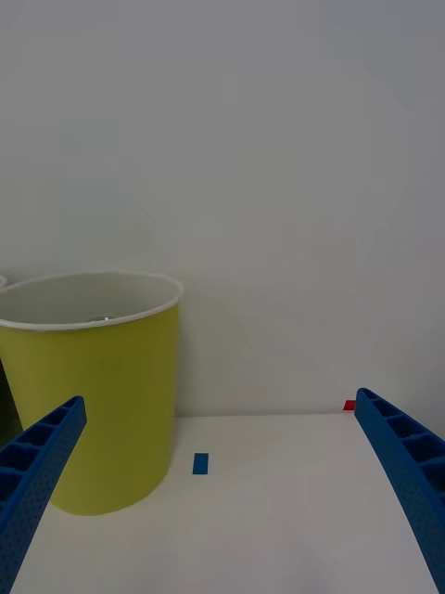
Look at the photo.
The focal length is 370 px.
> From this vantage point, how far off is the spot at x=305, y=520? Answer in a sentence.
It's about 38.4 cm away.
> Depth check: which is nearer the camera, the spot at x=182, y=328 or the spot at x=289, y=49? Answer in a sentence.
Pretty sure it's the spot at x=289, y=49.
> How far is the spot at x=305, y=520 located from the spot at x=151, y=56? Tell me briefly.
Close to 54.5 cm.
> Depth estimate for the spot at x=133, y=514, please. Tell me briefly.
Looks like 38.8 cm.
